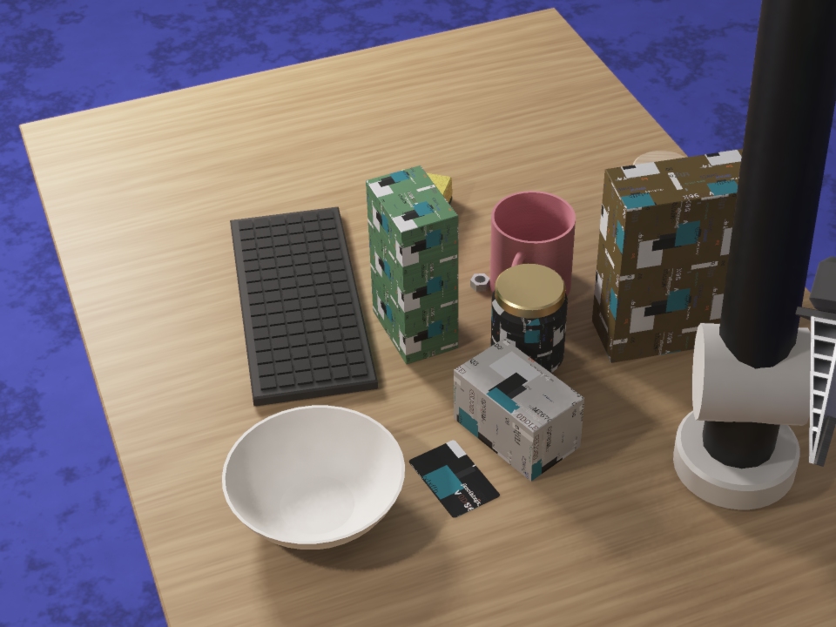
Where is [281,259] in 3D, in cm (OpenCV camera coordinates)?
(-15.5, -6.2, 159.5)

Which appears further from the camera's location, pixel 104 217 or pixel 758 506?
pixel 104 217

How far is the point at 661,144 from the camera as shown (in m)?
1.77

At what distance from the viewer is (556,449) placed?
1365 millimetres

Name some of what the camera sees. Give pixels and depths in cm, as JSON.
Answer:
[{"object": "jar", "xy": [531, 313], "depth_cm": 140.3}, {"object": "keyboard", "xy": [300, 307], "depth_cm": 153.7}]

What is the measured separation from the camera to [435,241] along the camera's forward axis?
1.39 metres

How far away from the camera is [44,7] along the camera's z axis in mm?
3385

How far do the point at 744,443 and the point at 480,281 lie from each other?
0.40m

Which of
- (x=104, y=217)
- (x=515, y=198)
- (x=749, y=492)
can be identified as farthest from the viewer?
(x=104, y=217)

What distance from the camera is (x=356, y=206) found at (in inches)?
66.58

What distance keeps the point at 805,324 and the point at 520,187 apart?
1.276 feet

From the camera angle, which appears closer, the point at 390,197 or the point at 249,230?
the point at 390,197

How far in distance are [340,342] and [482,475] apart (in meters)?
0.23

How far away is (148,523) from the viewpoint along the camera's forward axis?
4.379ft

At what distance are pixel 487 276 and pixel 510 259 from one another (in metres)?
0.07

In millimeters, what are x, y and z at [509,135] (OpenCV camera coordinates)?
(117, -228, 1794)

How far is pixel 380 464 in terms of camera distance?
1.35 metres

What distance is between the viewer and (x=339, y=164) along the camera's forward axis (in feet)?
5.76
